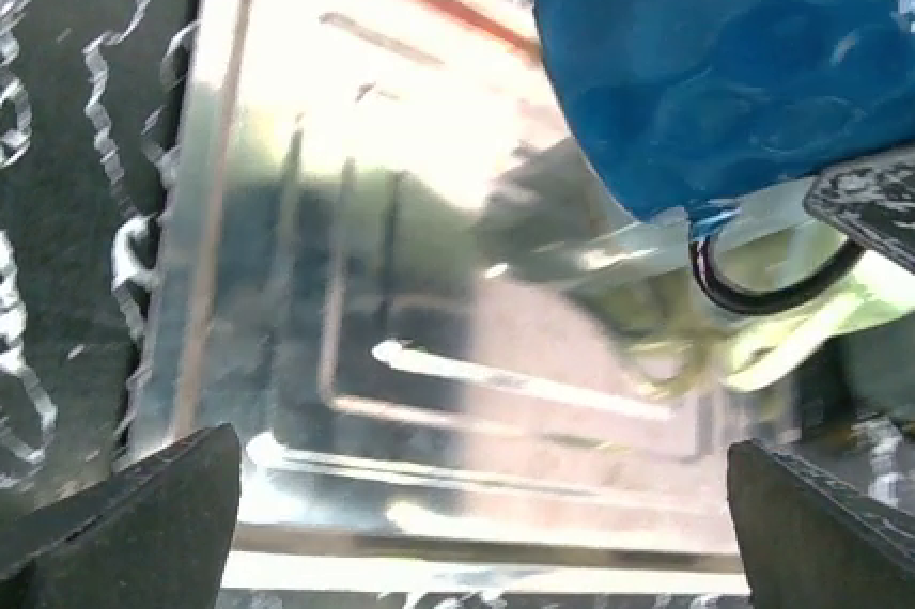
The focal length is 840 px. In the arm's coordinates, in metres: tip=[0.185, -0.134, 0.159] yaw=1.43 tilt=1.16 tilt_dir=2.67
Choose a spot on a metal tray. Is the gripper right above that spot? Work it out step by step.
Metal tray: pixel (456, 413)
Spot straight below the gripper: (201, 478)
Gap right in the picture ≈ 0.101 m
Gap up in the picture ≈ 0.029 m
Picture right, in the arm's axes = (cos(yaw), sin(yaw)) = (cos(1.43), sin(1.43)) = (0.140, 0.990)
Picture up, in the arm's axes = (-sin(yaw), cos(yaw)) = (-0.990, 0.140)
Move = gap right · picture right + gap up · picture up = 0.101 · (0.140, 0.990) + 0.029 · (-0.990, 0.140) = (-0.015, 0.104) m
Goal = tip + move = (0.185, -0.134) + (-0.015, 0.104) = (0.170, -0.030) m
Distance to move = √((-0.015)² + 0.104²) = 0.105 m
Lined up (within 0.02 m)? 0.105 ≥ 0.02, so no
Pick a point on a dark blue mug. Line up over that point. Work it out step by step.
Dark blue mug: pixel (749, 33)
Spot straight below the gripper: (201, 478)
Gap right in the picture ≈ 0.061 m
Gap up in the picture ≈ 0.101 m
Picture right, in the arm's axes = (cos(yaw), sin(yaw)) = (cos(1.43), sin(1.43)) = (0.140, 0.990)
Picture up, in the arm's axes = (-sin(yaw), cos(yaw)) = (-0.990, 0.140)
Move = gap right · picture right + gap up · picture up = 0.061 · (0.140, 0.990) + 0.101 · (-0.990, 0.140) = (-0.091, 0.075) m
Goal = tip + move = (0.185, -0.134) + (-0.091, 0.075) = (0.094, -0.059) m
Distance to move = √((-0.091)² + 0.075²) = 0.118 m
Already lined up (within 0.02 m)? 0.118 ≥ 0.02, so no
